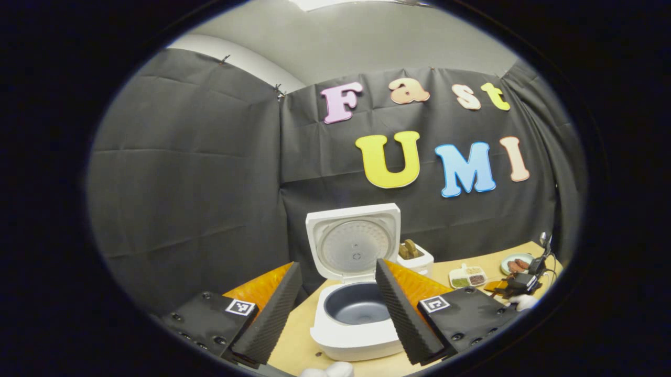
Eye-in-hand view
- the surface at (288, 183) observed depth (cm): 109.1
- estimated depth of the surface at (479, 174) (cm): 70.1
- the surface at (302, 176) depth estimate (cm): 106.4
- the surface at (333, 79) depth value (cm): 107.5
